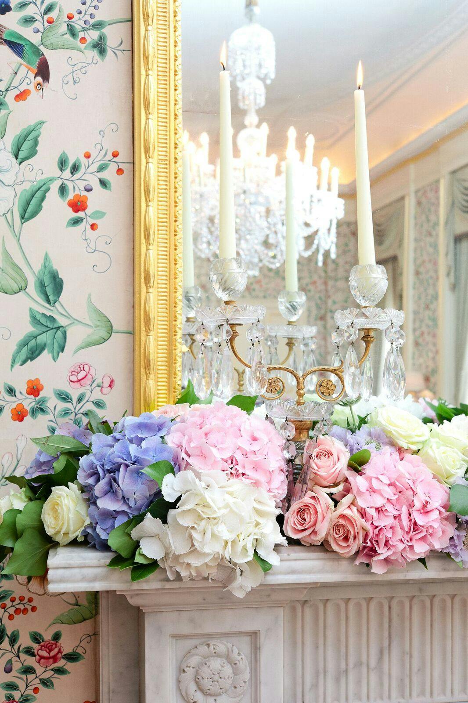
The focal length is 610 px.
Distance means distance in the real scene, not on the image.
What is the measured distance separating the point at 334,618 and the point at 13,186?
2.52 ft

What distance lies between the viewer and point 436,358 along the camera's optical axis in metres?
1.06

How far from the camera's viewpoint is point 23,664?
2.92 ft

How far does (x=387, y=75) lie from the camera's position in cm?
102

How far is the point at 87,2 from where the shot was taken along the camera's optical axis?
3.01 ft

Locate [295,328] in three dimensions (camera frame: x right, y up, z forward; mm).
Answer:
(99, 36, 982)

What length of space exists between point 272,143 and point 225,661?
752 mm

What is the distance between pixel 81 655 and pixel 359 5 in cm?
111

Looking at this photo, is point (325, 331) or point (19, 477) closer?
point (19, 477)

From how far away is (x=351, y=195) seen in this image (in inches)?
38.2

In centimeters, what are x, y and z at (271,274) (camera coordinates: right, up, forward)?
(6, 12, 98)

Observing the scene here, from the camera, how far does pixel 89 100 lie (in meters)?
0.92

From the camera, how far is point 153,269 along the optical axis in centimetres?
91

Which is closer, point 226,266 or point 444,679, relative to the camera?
point 226,266

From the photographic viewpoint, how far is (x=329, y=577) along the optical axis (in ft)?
2.28

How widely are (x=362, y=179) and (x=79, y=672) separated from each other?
802mm

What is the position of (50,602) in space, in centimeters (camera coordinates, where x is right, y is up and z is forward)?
(-27, -37, 90)

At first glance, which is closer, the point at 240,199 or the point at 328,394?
the point at 328,394

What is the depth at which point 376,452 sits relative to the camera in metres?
0.75

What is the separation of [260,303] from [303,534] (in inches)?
15.8

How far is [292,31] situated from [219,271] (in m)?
0.51
